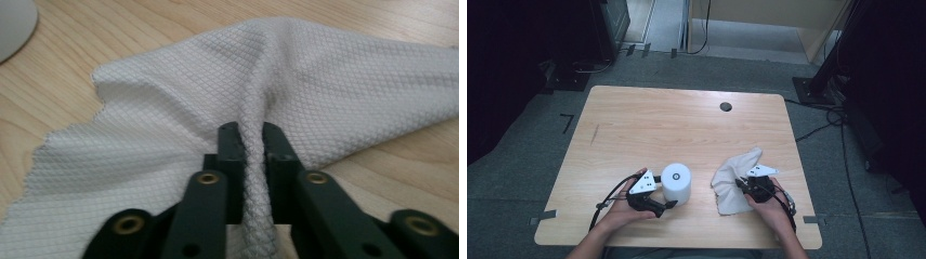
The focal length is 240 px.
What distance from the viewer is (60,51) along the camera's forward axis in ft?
0.485

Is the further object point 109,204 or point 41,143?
point 41,143

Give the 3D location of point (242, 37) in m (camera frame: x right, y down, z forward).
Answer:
(0.007, -0.047, 0.120)

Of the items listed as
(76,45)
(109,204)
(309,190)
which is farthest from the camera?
(76,45)

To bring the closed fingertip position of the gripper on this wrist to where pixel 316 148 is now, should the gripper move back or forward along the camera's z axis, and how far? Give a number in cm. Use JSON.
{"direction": "back", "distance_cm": 1.8}

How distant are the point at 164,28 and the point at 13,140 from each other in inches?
4.18

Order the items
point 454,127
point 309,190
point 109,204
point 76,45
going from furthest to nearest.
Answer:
1. point 76,45
2. point 454,127
3. point 109,204
4. point 309,190

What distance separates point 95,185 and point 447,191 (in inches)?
6.02

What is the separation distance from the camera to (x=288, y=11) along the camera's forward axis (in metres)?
0.159

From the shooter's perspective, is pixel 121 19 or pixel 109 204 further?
pixel 121 19

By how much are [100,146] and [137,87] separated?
31 millimetres

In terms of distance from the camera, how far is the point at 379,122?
3.82 inches

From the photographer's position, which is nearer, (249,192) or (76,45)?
(249,192)

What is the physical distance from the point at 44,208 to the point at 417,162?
16.4 cm

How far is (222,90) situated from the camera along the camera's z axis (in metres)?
0.112

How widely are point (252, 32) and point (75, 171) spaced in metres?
0.101

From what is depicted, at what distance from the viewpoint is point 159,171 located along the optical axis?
9.5 cm

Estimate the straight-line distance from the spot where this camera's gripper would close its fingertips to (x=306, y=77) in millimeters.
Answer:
44

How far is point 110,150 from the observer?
94 mm

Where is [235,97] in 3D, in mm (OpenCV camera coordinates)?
(3, -15, 109)

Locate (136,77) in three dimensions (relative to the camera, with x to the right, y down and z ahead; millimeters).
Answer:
(-43, -24, 109)

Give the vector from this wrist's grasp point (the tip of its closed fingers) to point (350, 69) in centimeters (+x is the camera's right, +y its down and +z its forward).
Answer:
(5.3, -3.7, 0.6)

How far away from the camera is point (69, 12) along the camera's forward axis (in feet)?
0.535

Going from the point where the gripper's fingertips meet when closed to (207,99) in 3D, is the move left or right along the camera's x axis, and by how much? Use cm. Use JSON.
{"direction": "left", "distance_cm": 1.9}

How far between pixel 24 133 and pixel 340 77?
166mm

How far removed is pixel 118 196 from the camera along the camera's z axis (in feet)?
0.299

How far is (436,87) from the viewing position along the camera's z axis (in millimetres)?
107
